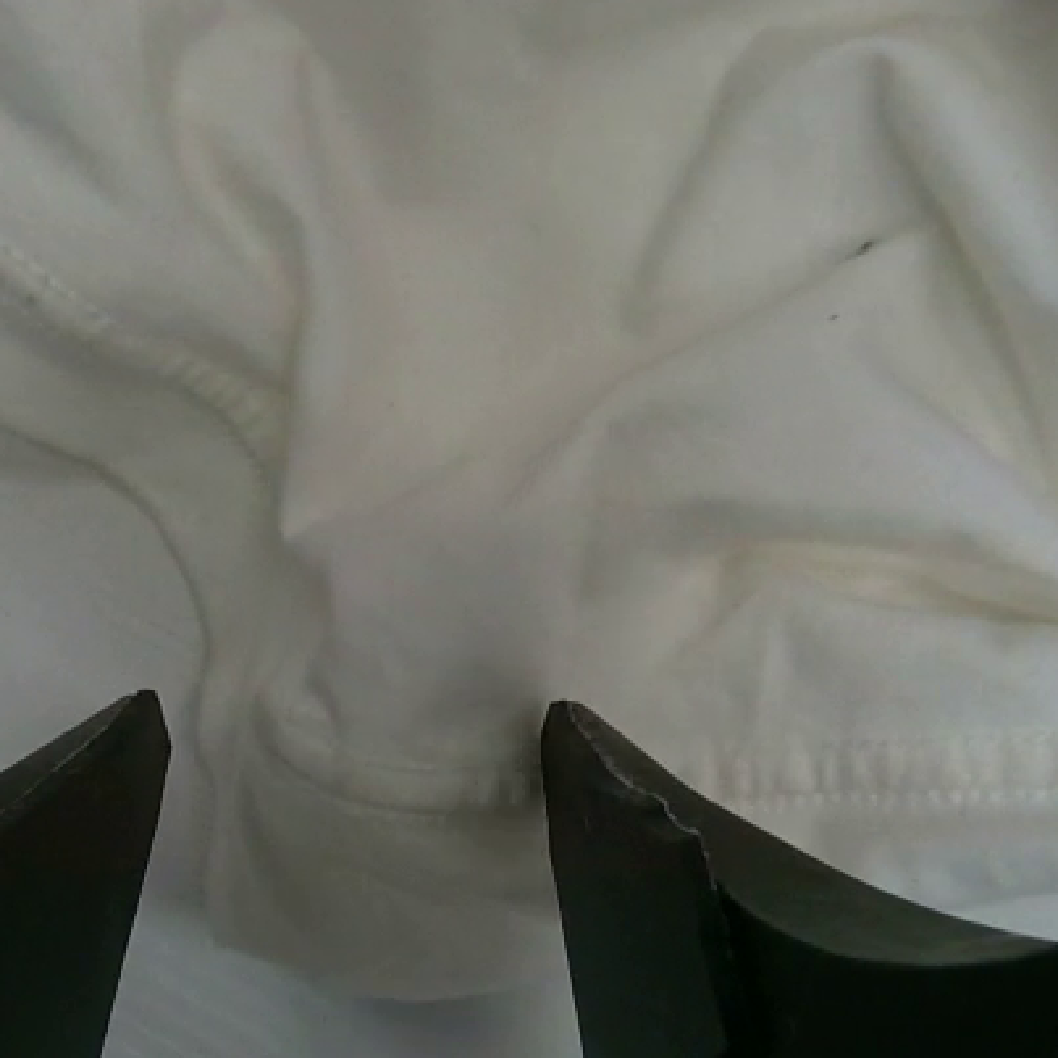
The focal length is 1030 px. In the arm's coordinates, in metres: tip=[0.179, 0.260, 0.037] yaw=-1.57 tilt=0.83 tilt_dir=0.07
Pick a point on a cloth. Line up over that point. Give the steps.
Cloth: at (712, 353)
Spot straight below the gripper: (350, 725)
Error right in the image ≈ 0.051 m
Error up in the image ≈ 0.054 m
Image right, in the arm's axes = (cos(yaw), sin(yaw)) = (cos(-1.57), sin(-1.57)) = (0.001, -1.000)
Image up, in the arm's axes = (-sin(yaw), cos(yaw)) = (1.000, 0.001)
Move = error right × image right + error up × image up = 0.051 × (0.001, -1.000) + 0.054 × (1.000, 0.001) = (0.054, -0.051) m
Target = tip + move = (0.179, 0.260) + (0.054, -0.051) = (0.233, 0.209) m
Length of the move = √(0.054² + (-0.051)²) = 0.074 m
Lined up before the move (within 0.02 m)? 0.074 ≥ 0.02, so no
